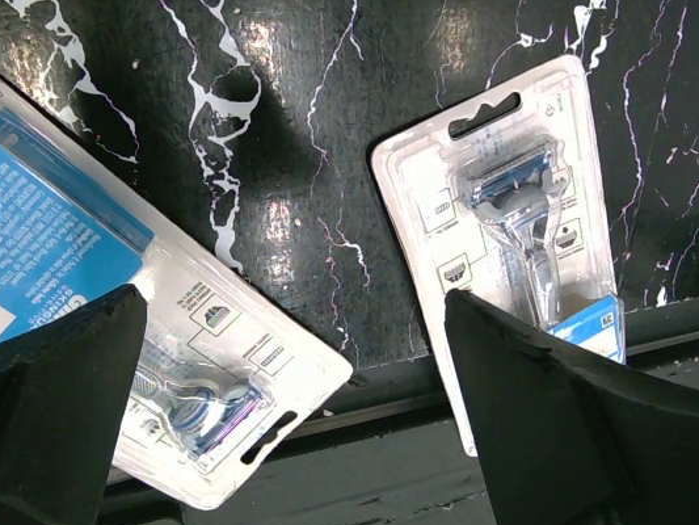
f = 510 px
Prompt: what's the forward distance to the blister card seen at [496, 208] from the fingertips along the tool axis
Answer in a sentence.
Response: Along where the gripper points, the separation between its tips and the blister card seen at [496, 208] is 6.9 centimetres.

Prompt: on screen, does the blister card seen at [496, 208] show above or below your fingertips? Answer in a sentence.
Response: The blister card seen at [496, 208] appears above the fingertips in the 2D image.

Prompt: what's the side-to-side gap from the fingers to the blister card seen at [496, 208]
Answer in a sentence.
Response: To line the gripper up with the blister card seen at [496, 208], it needs to move 8.4 centimetres right.

